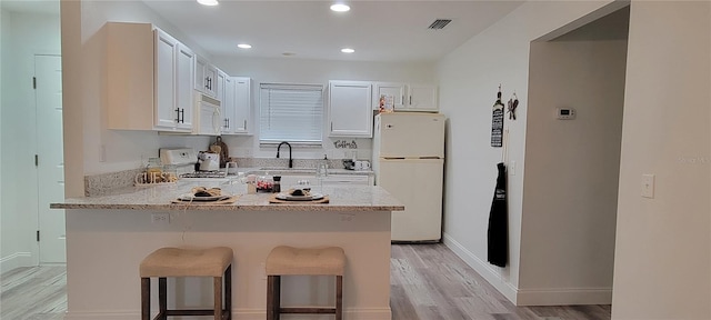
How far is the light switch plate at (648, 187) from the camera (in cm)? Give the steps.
Endpoints: (648, 174), (647, 198)
Real span: about 12.2 cm
Span in the image = sqrt((648 - 647)^2 + (198 - 174)^2) = 24 px
Focal length: about 380 px
Depth = focal length * real span / span in the image = 380 * 12.2 / 24 = 193.2 cm
